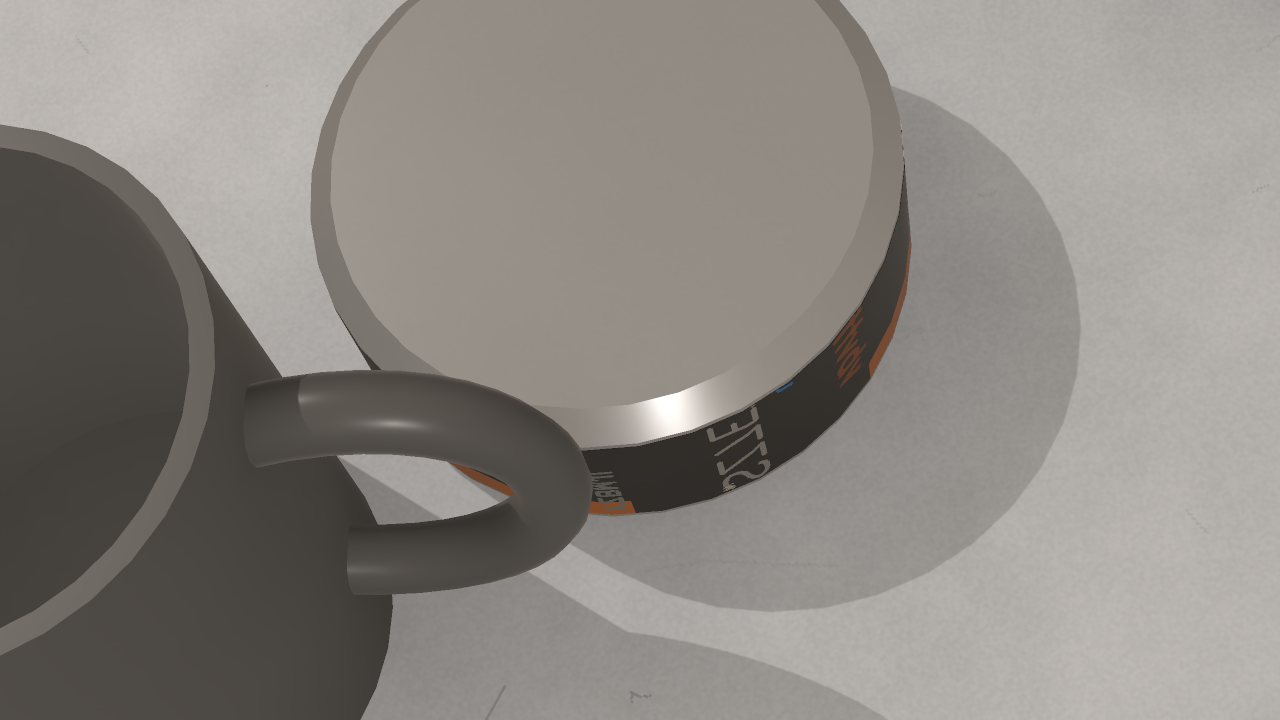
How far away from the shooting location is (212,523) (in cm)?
28.1

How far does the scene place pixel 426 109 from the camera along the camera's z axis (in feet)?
1.14

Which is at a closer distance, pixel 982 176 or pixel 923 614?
pixel 923 614

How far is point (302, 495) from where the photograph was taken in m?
0.31

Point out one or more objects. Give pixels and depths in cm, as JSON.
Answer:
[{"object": "can", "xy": [624, 224], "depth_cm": 33.5}]

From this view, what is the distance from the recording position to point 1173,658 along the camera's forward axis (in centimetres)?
33.6

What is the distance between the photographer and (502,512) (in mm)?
322

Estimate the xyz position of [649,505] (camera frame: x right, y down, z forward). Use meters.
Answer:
(0.001, 0.021, 0.348)

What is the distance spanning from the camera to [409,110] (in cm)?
34.8

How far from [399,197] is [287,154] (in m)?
0.05

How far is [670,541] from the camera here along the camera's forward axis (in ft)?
1.16

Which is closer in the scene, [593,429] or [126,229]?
[126,229]

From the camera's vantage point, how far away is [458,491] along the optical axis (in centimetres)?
36.1

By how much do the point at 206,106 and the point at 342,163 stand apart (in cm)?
5.8

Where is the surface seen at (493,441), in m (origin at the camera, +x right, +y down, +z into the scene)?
(-0.017, 0.010, 0.288)

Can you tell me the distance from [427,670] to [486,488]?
2.9cm

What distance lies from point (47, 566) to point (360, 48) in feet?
0.32

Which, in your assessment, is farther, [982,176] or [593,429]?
[982,176]
